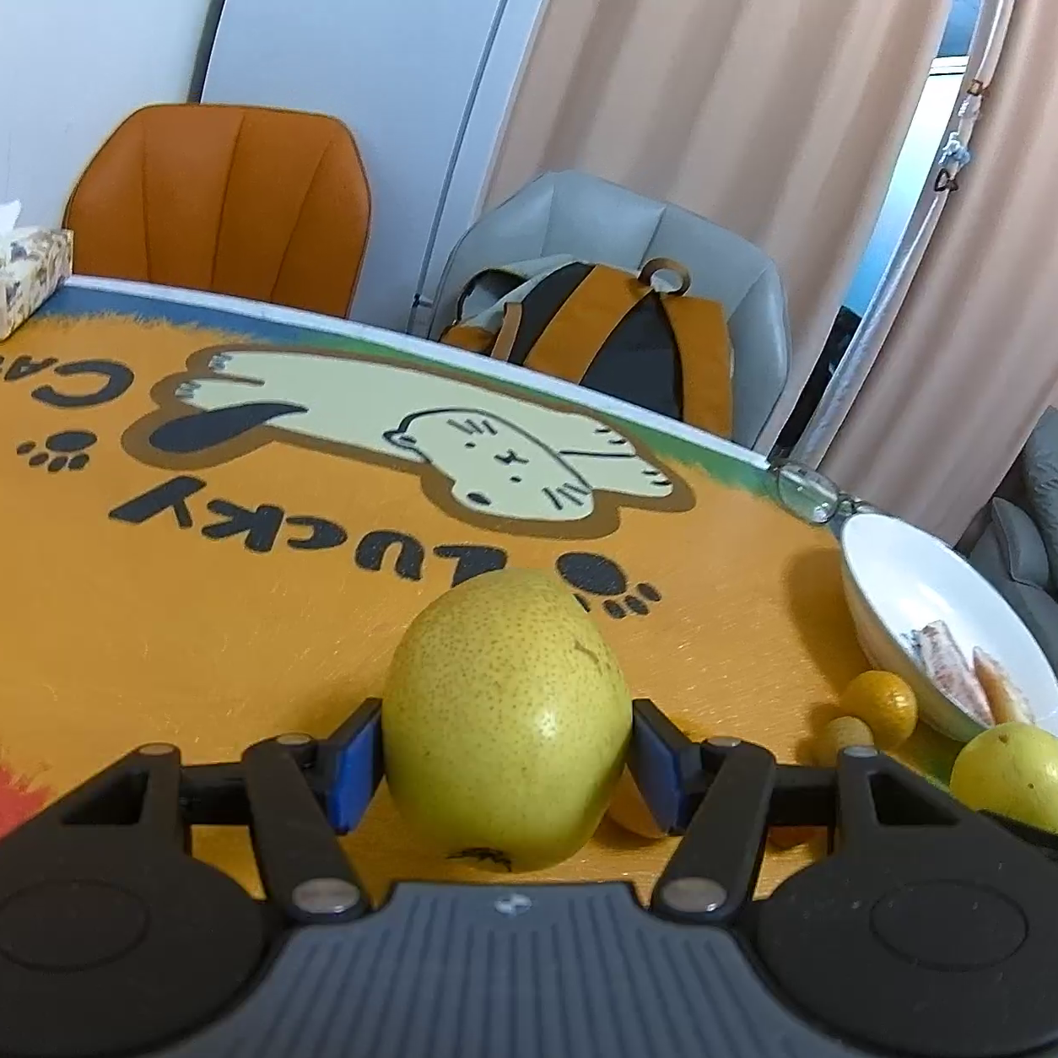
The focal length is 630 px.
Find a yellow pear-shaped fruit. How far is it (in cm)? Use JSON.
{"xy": [504, 721], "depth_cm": 11.5}
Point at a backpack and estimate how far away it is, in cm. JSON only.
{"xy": [593, 325], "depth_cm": 69.3}
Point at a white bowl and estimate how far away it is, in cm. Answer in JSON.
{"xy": [903, 580], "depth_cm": 37.9}
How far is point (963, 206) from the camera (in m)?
1.103
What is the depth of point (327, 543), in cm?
26.5
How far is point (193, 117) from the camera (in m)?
0.697
